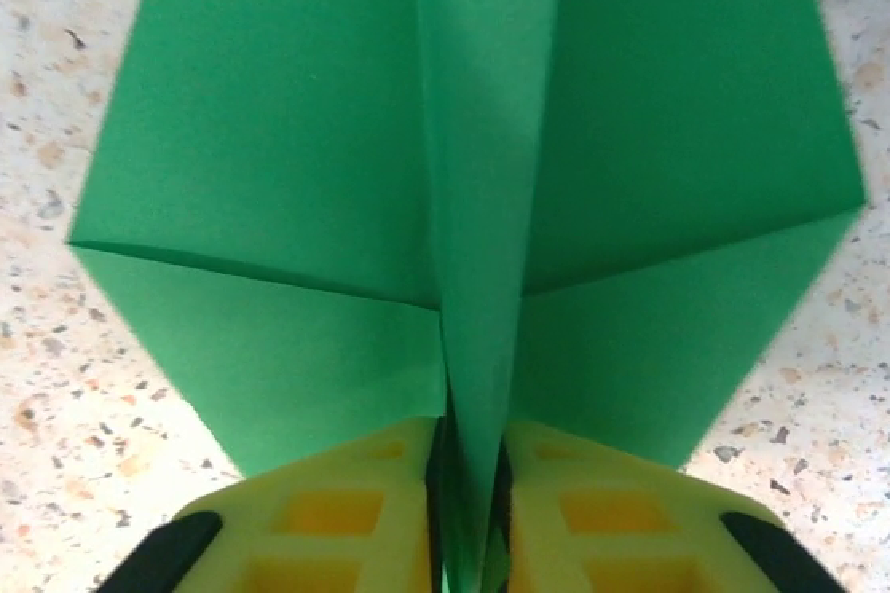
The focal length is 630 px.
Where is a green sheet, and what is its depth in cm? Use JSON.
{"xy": [447, 74], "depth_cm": 8.9}
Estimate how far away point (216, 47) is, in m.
0.10
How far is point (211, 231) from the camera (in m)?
0.10
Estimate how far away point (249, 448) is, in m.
0.11
